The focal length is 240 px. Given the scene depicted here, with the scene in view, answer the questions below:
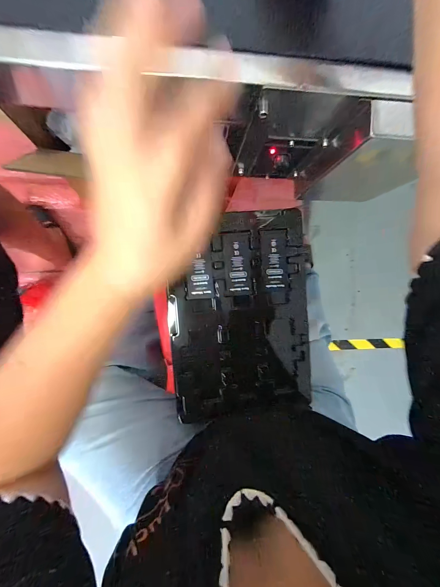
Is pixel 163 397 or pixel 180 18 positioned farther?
pixel 163 397

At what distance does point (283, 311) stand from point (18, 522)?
36.2cm

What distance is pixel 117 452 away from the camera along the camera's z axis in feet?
1.33

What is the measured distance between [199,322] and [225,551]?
271mm

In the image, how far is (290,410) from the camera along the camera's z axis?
37.4cm

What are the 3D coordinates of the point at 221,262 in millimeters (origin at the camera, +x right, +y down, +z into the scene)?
(3, -49, 388)

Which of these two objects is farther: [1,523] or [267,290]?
[267,290]

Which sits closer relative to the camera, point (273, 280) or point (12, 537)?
point (12, 537)

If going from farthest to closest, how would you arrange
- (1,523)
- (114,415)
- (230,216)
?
(114,415) → (230,216) → (1,523)

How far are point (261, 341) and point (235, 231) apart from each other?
18.3 cm

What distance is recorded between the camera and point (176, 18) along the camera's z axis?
4.54 inches

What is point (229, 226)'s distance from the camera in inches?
15.04

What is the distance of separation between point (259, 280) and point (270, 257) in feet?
0.14

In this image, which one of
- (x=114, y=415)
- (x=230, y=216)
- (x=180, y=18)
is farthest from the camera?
(x=114, y=415)

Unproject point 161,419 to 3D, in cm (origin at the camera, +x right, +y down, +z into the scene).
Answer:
(-10.4, 22.4, 43.1)

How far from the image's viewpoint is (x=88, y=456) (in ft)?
1.29

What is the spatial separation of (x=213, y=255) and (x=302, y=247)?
148 millimetres

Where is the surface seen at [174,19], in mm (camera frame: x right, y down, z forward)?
(-21, -130, 115)

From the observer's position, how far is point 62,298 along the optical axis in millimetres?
169

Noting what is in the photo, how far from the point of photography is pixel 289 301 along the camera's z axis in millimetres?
409

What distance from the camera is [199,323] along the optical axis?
1.305ft

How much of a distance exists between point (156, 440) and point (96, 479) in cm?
10.1

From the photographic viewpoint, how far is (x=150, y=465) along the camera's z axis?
15.91 inches
